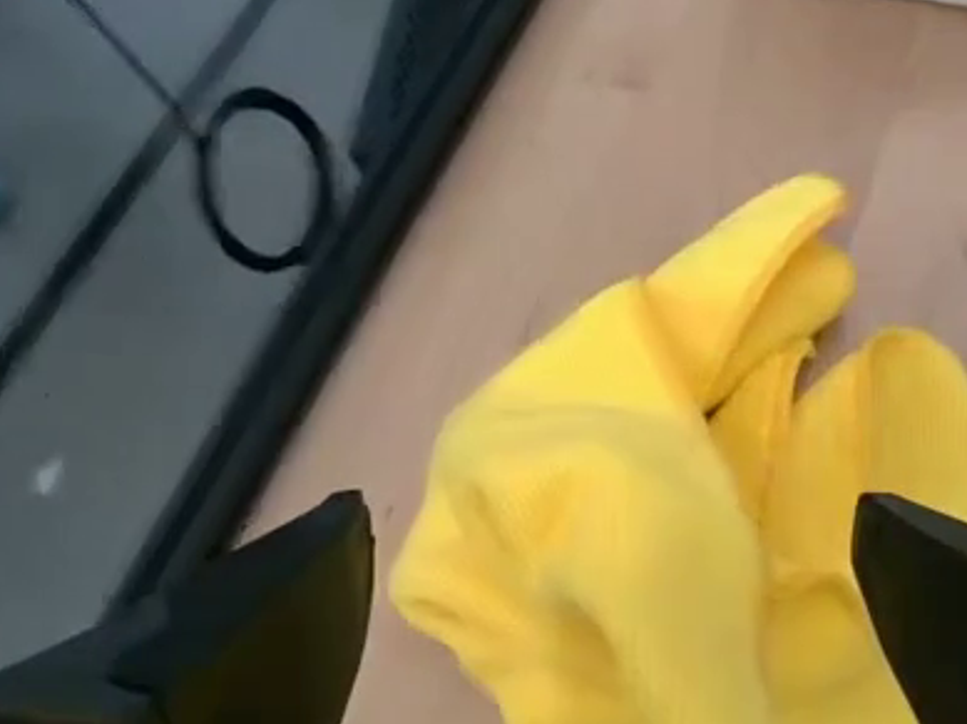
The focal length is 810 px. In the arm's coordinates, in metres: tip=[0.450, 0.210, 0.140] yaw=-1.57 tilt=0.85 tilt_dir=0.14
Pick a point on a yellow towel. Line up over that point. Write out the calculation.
Yellow towel: pixel (625, 573)
Going straight down, the gripper lands at: (639, 616)
Error right in the picture ≈ -0.002 m
Error up in the picture ≈ 0.008 m
Picture right, in the arm's axes = (cos(yaw), sin(yaw)) = (cos(-1.57), sin(-1.57)) = (0.001, -1.000)
Picture up, in the arm's axes = (-sin(yaw), cos(yaw)) = (1.000, 0.001)
Move = error right × picture right + error up × picture up = -0.002 × (0.001, -1.000) + 0.008 × (1.000, 0.001) = (0.008, 0.002) m
New position = tip + move = (0.450, 0.210) + (0.008, 0.002) = (0.458, 0.212) m
Length of the move = √(0.008² + 0.002²) = 0.008 m
Lined up before the move (within 0.02 m)? 0.008 < 0.02, so yes
